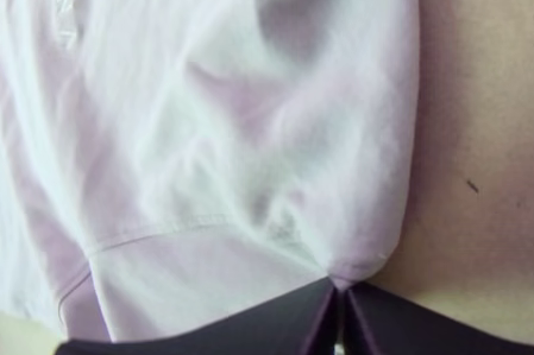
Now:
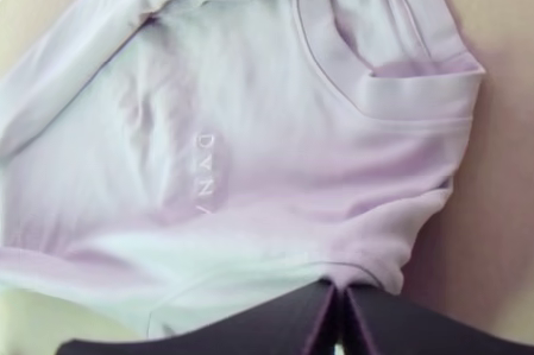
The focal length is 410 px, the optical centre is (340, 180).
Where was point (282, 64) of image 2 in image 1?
out of view
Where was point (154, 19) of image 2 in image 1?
out of view
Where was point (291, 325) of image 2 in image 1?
on the gripper
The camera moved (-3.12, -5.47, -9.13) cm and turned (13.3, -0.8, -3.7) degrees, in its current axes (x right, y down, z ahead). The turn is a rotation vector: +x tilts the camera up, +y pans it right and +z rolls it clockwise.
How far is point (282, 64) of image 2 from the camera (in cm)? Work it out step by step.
Same point in image 1: out of view, so can't triangulate
Depth ≈ 22.3 cm
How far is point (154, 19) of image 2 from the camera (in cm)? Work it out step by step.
Same point in image 1: out of view, so can't triangulate
Depth ≈ 25.9 cm
